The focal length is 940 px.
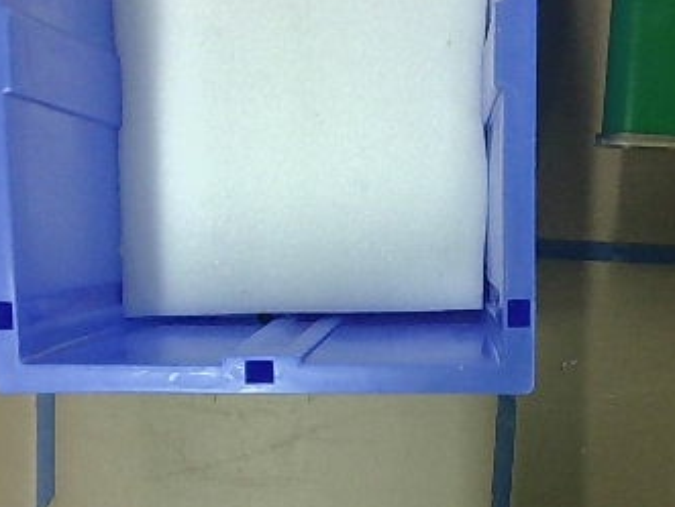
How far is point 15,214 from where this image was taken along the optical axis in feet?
1.210

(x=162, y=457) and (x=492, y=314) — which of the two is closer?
(x=492, y=314)

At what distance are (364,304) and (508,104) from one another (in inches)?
5.38

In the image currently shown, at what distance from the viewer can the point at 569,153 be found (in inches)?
18.44

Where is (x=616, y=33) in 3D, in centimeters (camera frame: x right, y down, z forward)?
(12.0, -9.5, 40.8)

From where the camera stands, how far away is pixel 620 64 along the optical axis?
0.406m

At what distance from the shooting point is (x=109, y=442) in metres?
0.509

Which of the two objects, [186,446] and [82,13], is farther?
[186,446]

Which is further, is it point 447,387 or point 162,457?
point 162,457

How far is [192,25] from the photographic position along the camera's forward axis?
0.457m

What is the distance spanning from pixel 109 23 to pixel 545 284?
242 mm

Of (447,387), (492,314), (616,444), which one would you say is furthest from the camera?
(616,444)

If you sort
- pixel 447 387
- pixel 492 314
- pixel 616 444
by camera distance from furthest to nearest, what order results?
1. pixel 616 444
2. pixel 492 314
3. pixel 447 387

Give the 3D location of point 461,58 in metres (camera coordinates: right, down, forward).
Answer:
(0.058, -0.090, 0.443)

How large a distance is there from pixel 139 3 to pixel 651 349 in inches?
11.79

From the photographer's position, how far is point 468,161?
17.50 inches

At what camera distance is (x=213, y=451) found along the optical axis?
1.647 feet

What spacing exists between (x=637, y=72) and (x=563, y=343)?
0.471ft

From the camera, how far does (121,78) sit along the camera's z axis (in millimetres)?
463

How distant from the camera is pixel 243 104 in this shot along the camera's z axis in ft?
1.496

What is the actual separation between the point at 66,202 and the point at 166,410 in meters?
0.141

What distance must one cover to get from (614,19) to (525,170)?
4.01 inches

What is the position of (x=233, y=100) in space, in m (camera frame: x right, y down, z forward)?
(-0.048, -0.071, 0.456)
